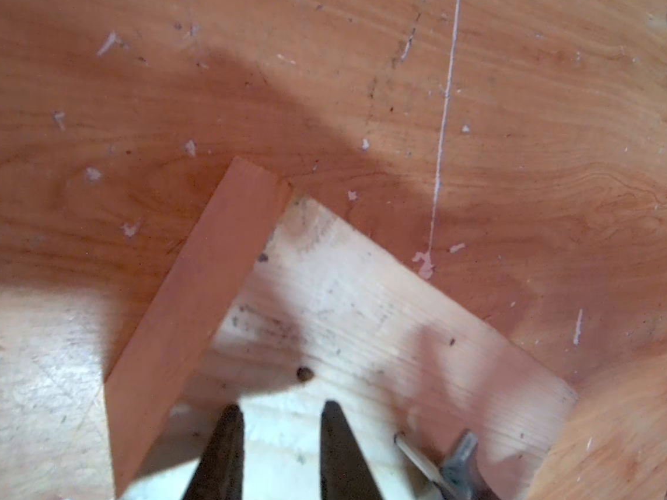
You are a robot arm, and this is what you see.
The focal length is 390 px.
The up/down move of the end effector in its own frame that lines it up with the wood block at 293,325 is 0.018 m up.
Projected onto the approach axis, the distance from the fingertips to the wood block at 293,325 comes to 0.012 m.
The side-to-side move that centers the gripper on the wood block at 293,325 is 0.004 m right.
